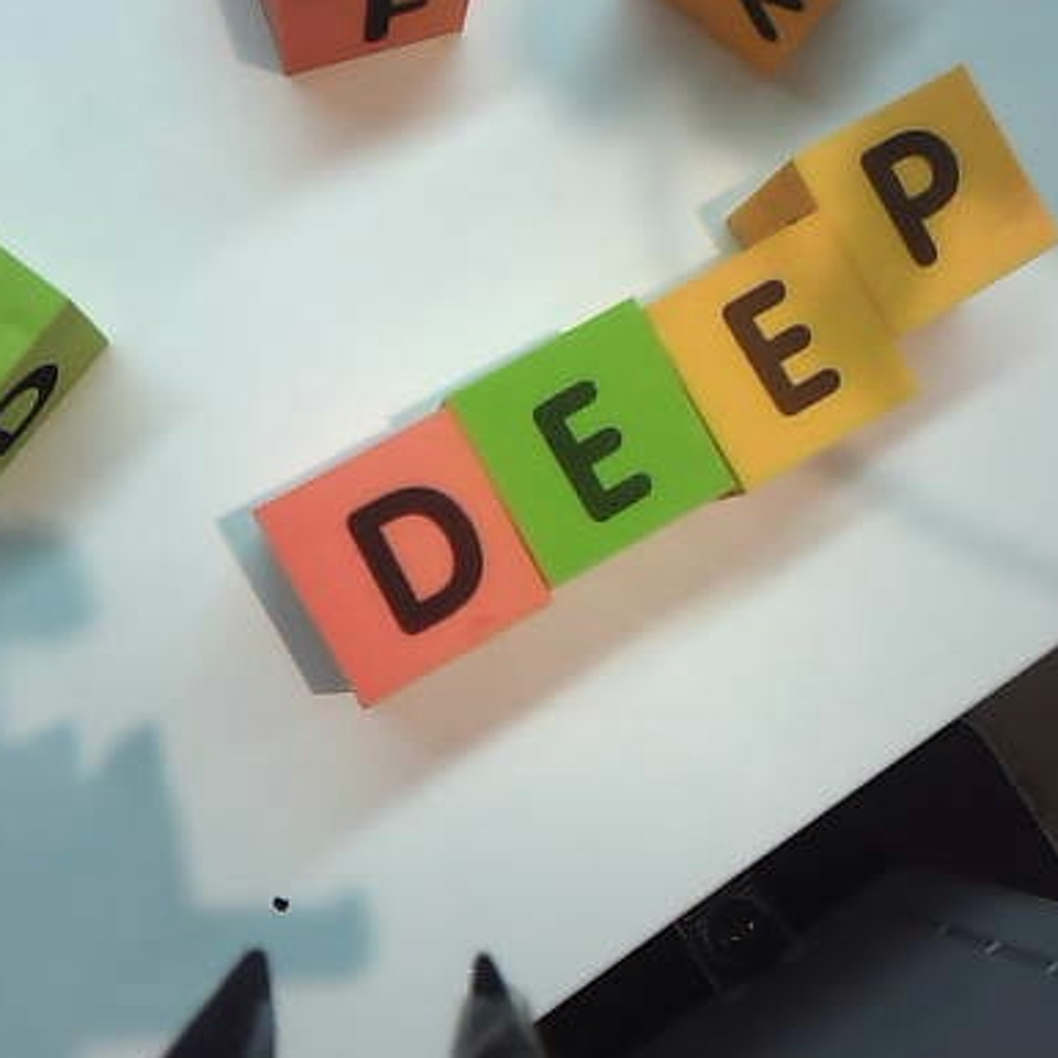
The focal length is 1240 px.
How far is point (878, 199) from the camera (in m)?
0.298
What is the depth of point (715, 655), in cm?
33.6
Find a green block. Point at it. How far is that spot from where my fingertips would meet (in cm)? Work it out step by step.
Where the fingertips would meet: at (368, 1003), depth ≈ 9.5 cm
Green block: at (597, 452), depth ≈ 28.6 cm
Ahead = object depth − fingertip depth = 28.6 − 9.5 = 19.1 cm
Right of the fingertips ≈ 3.4 cm
Down from the fingertips ≈ -5.0 cm
Total distance = √(ahead² + right² + down²) = √(19.1² + 3.4² + (-5.0)²) = 20.0 cm
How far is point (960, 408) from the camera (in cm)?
35.1
